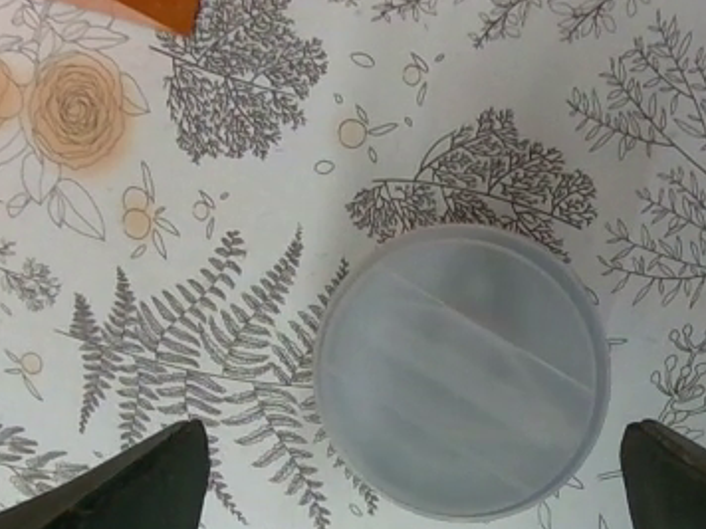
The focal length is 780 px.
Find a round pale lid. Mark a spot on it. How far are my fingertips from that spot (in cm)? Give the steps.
Where the fingertips would meet: at (416, 439), depth ≈ 14.9 cm
Round pale lid: at (461, 373), depth ≈ 17.5 cm
Forward = object depth − fingertip depth = 17.5 − 14.9 = 2.6 cm
Right of the fingertips ≈ 1.0 cm
Down from the fingertips ≈ -1.1 cm
Total distance = √(forward² + right² + down²) = √(2.6² + 1.0² + (-1.1)²) = 3.0 cm
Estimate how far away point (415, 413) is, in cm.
17.9
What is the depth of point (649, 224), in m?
0.229
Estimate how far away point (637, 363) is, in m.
0.234
